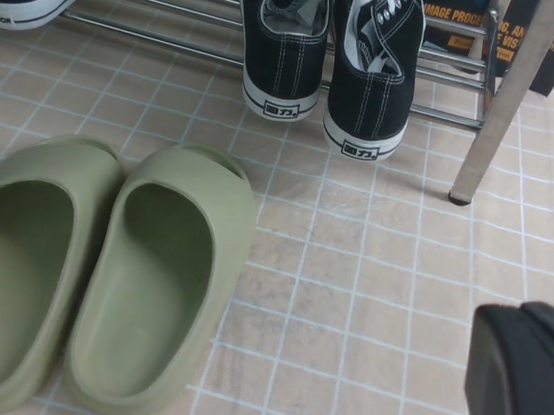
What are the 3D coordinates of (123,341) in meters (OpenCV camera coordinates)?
(-0.109, 0.095, 0.451)

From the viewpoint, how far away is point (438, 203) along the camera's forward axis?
607 mm

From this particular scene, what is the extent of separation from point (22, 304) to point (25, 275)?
2.6cm

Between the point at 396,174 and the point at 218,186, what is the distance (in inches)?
8.04

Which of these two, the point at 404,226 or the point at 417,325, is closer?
the point at 417,325

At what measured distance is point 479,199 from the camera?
0.62m

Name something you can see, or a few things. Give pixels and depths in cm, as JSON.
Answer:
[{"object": "black sneakers", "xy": [284, 47], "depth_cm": 49.2}]

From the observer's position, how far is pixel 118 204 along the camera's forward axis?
0.47m

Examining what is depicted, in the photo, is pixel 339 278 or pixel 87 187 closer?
pixel 87 187

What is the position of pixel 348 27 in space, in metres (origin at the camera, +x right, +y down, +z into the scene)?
(0.055, -0.139, 0.493)

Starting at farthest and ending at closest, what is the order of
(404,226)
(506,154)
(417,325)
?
(506,154) → (404,226) → (417,325)

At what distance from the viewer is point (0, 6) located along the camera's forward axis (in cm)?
55.7

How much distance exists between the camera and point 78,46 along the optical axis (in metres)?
0.69

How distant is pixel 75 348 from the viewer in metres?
0.43

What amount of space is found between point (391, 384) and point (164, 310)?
179 millimetres

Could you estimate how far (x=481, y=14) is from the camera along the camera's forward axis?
28.13 inches

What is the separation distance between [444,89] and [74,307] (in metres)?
0.47

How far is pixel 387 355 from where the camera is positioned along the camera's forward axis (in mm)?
493
